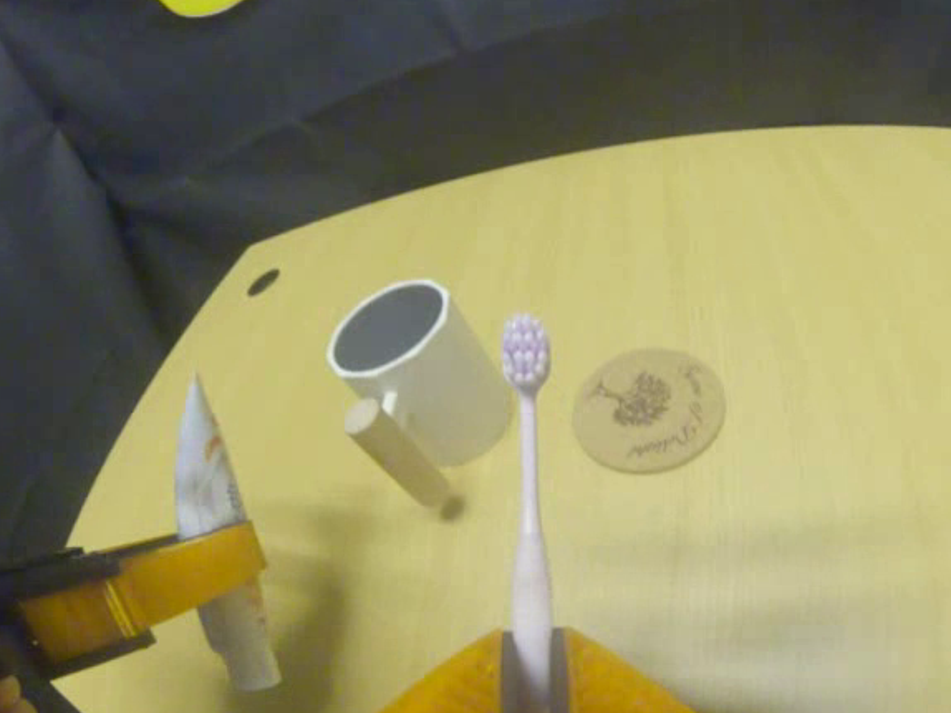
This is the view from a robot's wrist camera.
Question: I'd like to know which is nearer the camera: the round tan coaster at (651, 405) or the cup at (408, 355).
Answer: the cup

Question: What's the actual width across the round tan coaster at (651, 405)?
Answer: around 9.0 centimeters

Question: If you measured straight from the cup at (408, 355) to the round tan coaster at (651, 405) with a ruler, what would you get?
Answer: around 14.4 centimeters

